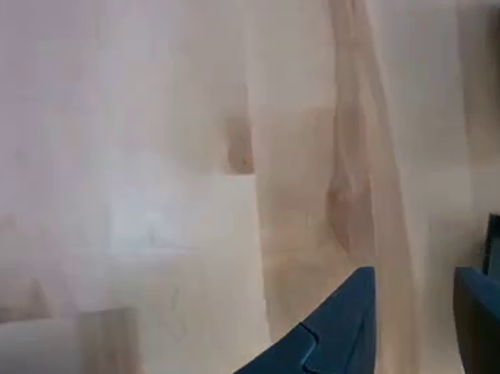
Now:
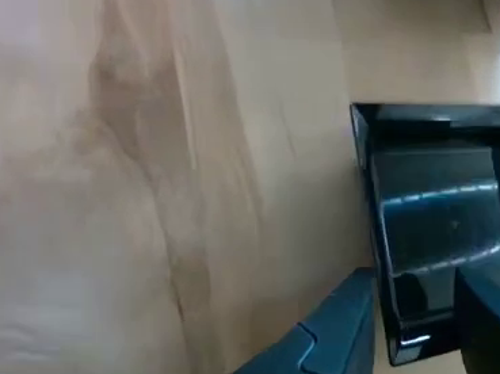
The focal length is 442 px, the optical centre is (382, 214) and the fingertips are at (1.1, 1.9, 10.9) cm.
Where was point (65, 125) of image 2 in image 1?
[312, 231]
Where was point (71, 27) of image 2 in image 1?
[316, 169]
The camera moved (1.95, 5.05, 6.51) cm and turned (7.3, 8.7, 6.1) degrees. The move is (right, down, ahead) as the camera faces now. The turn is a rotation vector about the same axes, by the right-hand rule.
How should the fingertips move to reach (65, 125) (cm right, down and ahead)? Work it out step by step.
Same point in image 1: (312, 231)
Lens distortion: small
Corrected for the turn = (312, 231) rotated by (-7.3, -8.7, -6.1) degrees = (245, 301)
Disparity in x = 245 - 65 = 180 px
Pixels from centre = 245 - 382 = -137 px
Depth = (focal length * move right - pixels from centre * move ahead) / disparity = (442 * 1.95 - (-137) * 6.51) / 180 = (861.9 - (-891.87)) / 180 = 1753.77 / 180 = 9.7 cm
Right of the camera = (x - centre x) * depth / focal length = (65 - 382) * 9.7 / 442 = -7.0 cm
Down from the camera = (y - centre y) * depth / focal length = (125 - 214) * 9.7 / 442 = -2.0 cm
Offset = (right, down, depth) - fingertips = (-7.0, -2.0, 9.7) - (1.1, 1.9, 10.9) = (-8.1, -3.9, -1.2) cm
Between the fingers? no
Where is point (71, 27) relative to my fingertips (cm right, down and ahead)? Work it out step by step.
Same point in image 1: (316, 169)
Lens distortion: small
Corrected for the turn = (316, 169) rotated by (-7.3, -8.7, -6.1) degrees = (244, 236)
Disparity in y = 236 - 27 = 209 px
Pixels from centre = 236 - 214 = 22 px
Depth = (focal length * move down - pixels from centre * move ahead) / disparity = (442 * 5.05 - 22 * 6.51) / 209 = (2232.1 - 143.22) / 209 = 2088.88 / 209 = 10.0 cm
Right of the camera: about -7.2 cm
Down from the camera: about -4.3 cm
Offset = (right, down, depth) - fingertips = (-7.2, -4.3, 10.0) - (1.1, 1.9, 10.9) = (-8.3, -6.2, -0.9) cm
Between the fingers? no
